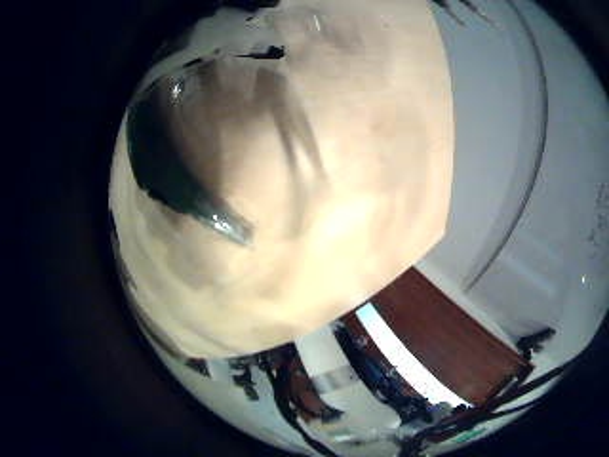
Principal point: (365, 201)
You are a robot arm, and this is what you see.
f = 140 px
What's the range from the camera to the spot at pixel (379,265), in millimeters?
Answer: Maybe 194 mm.
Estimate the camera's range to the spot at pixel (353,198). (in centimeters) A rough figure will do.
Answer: About 13 cm from the camera.
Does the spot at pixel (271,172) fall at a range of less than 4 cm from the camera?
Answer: no
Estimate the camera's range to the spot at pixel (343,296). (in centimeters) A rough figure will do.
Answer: Approximately 18 cm.
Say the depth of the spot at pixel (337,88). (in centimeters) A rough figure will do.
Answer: 8 cm, roughly.
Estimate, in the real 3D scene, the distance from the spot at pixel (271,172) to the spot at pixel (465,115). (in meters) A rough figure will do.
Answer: The distance is about 0.69 m.
